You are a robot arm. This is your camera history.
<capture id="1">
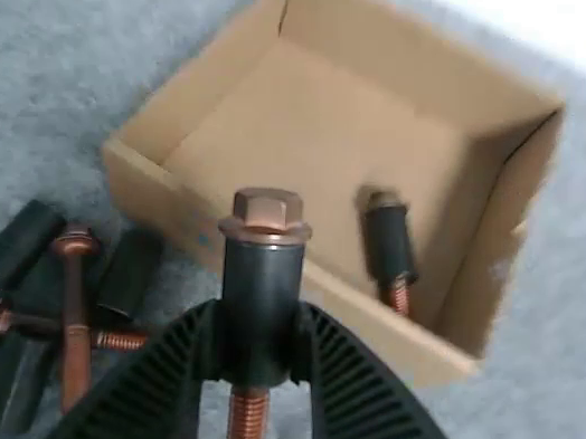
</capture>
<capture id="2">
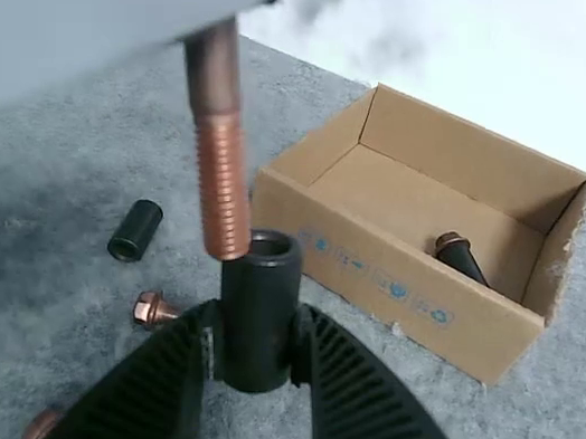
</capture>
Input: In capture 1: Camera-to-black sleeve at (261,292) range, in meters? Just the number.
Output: 0.114
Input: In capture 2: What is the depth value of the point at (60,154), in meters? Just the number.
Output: 0.321
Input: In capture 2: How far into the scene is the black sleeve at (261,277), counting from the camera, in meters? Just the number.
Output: 0.116
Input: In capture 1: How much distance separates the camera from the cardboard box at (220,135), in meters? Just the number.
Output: 0.254
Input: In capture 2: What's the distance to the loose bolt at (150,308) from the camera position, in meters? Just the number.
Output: 0.227
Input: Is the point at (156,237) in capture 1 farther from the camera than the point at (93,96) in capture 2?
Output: nope
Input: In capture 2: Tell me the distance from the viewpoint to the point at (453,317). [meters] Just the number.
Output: 0.235
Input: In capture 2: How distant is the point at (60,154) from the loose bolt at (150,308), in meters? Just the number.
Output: 0.150
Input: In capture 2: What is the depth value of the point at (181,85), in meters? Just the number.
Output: 0.418
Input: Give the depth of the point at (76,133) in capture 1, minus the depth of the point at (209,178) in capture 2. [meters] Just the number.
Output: 0.143
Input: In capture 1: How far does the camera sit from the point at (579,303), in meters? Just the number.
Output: 0.250
